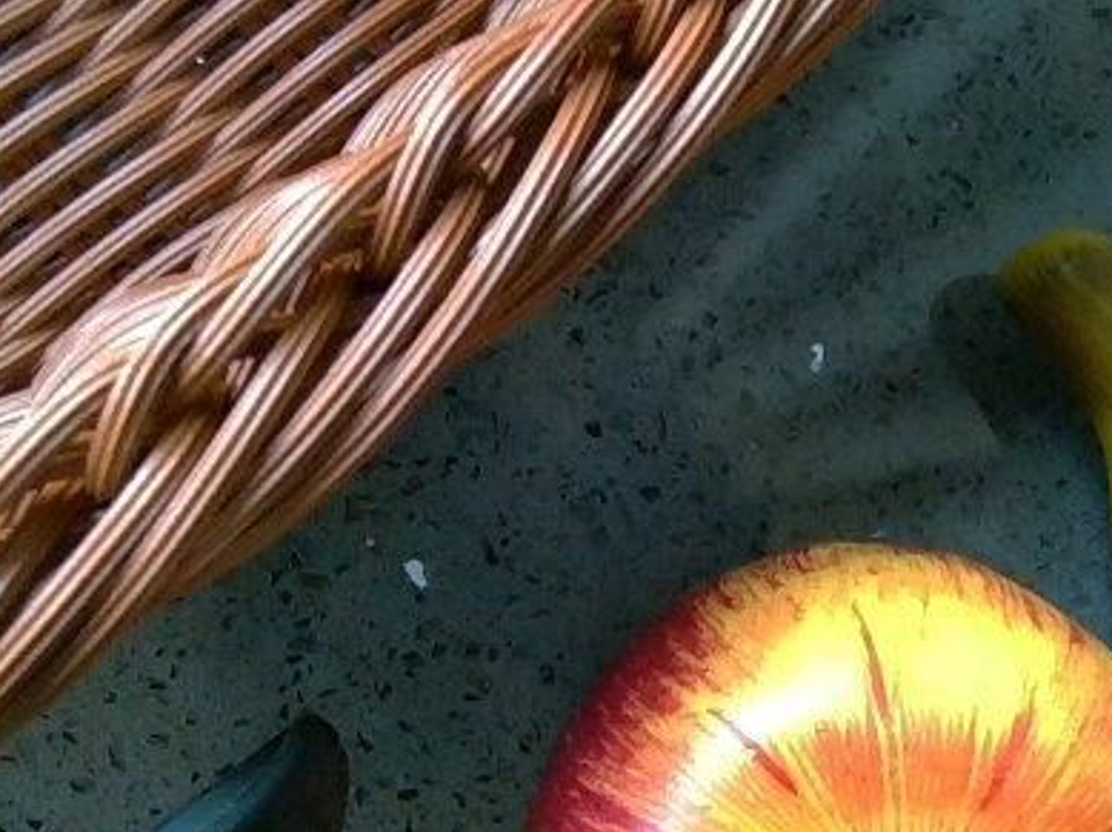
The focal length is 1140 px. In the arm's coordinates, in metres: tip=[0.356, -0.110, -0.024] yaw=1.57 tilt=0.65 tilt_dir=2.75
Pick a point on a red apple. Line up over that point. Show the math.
Red apple: pixel (861, 753)
Spot straight below the gripper: (792, 757)
Gap right in the image ≈ 0.005 m
Gap up in the image ≈ 0.000 m
Image right, in the arm's axes = (cos(yaw), sin(yaw)) = (cos(1.57), sin(1.57)) = (0.001, 1.000)
Image up, in the arm's axes = (-sin(yaw), cos(yaw)) = (-1.000, 0.001)
Move = gap right × image right + gap up × image up = 0.005 × (0.001, 1.000) + 0.000 × (-1.000, 0.001) = (0.000, 0.005) m
Goal = tip + move = (0.356, -0.110) + (0.000, 0.005) = (0.356, -0.105) m
Length of the move = √(0.000² + 0.005²) = 0.005 m
Already lined up (within 0.02 m)? 0.005 < 0.02, so yes
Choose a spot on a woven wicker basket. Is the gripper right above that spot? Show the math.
Woven wicker basket: pixel (195, 130)
Spot straight below the gripper: (792, 757)
Gap right in the image ≈ -0.058 m
Gap up in the image ≈ 0.067 m
Image right, in the arm's axes = (cos(yaw), sin(yaw)) = (cos(1.57), sin(1.57)) = (0.001, 1.000)
Image up, in the arm's axes = (-sin(yaw), cos(yaw)) = (-1.000, 0.001)
Move = gap right × image right + gap up × image up = -0.058 × (0.001, 1.000) + 0.067 × (-1.000, 0.001) = (-0.067, -0.058) m
Goal = tip + move = (0.356, -0.110) + (-0.067, -0.058) = (0.289, -0.168) m
Length of the move = √((-0.067)² + (-0.058)²) = 0.089 m
Lined up (within 0.02 m)? 0.089 ≥ 0.02, so no
